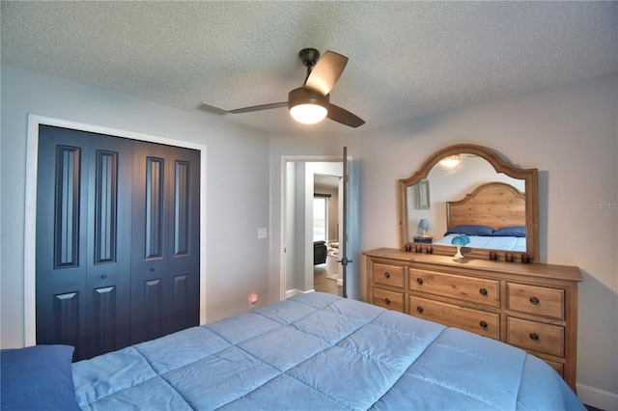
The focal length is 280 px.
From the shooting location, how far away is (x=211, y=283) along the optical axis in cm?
283

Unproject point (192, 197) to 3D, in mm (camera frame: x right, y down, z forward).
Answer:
(-1138, -80, 2699)

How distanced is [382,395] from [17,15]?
93.6 inches

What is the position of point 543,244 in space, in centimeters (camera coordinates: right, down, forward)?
(186, 31, 220)

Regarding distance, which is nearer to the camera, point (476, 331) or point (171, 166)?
point (476, 331)

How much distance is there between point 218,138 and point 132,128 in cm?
79

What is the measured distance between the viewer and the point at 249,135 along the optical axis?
3189 millimetres

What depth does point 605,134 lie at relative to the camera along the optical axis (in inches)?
78.0

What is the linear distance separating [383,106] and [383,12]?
50.0 inches

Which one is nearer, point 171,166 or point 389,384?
point 389,384

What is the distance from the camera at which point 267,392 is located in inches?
39.4

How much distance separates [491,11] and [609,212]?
171 cm

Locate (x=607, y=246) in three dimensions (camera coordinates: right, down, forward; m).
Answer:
(2.11, 0.29, 1.95)

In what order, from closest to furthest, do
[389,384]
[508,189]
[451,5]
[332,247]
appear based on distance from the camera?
[389,384] → [451,5] → [508,189] → [332,247]

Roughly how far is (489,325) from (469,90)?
185 centimetres

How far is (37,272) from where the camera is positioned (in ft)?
6.29

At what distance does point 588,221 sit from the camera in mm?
2027

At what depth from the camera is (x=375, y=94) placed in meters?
2.29

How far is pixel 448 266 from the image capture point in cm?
229

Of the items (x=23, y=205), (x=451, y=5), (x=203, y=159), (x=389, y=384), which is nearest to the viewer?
(x=389, y=384)

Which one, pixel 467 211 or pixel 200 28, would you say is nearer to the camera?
pixel 200 28

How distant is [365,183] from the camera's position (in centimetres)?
334

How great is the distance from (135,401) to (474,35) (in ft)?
7.47
